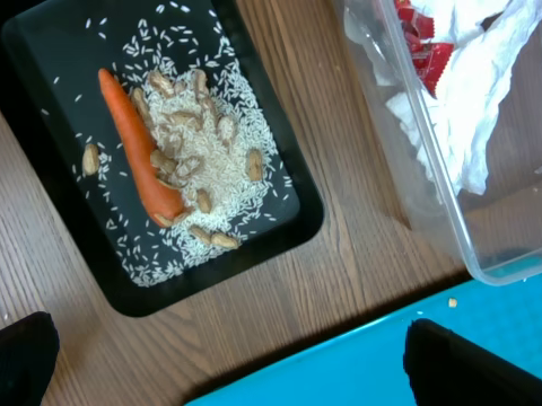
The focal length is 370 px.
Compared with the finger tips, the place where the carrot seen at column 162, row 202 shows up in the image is higher.
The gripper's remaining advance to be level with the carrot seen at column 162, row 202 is 0.20 m.
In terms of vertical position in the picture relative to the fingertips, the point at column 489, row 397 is further down.
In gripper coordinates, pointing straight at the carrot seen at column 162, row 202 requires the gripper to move down.
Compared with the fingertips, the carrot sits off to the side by 0.06 m left.
